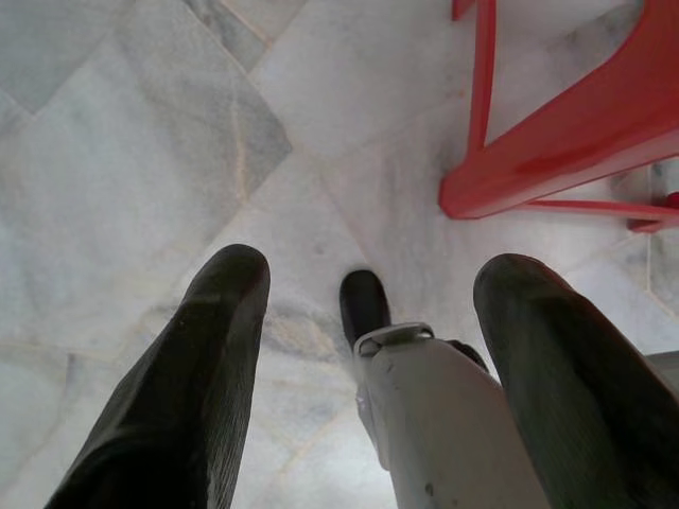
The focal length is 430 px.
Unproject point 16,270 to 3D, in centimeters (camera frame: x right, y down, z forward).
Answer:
(-50.0, 2.8, 65.8)

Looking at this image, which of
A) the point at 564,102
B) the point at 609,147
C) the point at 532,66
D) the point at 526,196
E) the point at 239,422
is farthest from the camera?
the point at 532,66

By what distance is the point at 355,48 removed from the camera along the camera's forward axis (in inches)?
25.08

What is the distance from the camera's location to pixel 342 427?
0.654 meters

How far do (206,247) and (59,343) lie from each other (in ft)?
0.901

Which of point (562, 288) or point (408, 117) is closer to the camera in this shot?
point (562, 288)

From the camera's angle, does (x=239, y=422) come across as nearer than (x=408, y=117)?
Yes

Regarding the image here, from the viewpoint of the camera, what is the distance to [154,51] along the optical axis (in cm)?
64.3

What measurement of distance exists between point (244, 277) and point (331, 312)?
57.0cm

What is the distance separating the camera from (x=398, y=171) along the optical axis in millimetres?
644

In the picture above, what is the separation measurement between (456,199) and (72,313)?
601 millimetres

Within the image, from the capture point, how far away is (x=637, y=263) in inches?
25.79

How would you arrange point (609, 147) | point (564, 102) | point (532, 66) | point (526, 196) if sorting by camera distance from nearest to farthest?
point (609, 147), point (564, 102), point (526, 196), point (532, 66)

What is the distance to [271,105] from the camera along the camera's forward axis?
642 millimetres

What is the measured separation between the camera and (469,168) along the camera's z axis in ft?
1.754

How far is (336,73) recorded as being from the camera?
63.9 centimetres

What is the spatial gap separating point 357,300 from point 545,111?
0.356 metres

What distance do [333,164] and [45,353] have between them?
20.99 inches

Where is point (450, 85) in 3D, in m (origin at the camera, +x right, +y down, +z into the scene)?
(0.164, -0.251, 0.637)

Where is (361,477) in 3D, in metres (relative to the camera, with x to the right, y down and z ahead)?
(0.032, 0.346, 0.656)

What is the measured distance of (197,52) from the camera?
0.641 metres

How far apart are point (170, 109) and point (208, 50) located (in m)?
0.106
